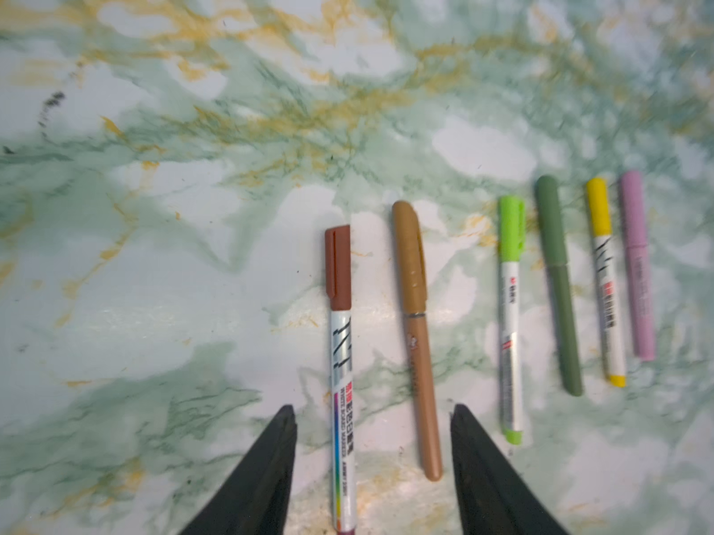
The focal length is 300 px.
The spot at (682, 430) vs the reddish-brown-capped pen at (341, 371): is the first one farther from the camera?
Yes.

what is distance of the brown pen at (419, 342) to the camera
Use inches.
6 in.

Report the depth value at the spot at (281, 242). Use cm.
15 cm.

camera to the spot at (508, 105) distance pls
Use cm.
21 cm.

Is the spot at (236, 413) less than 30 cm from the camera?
Yes.

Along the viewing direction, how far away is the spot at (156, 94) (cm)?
14 cm.

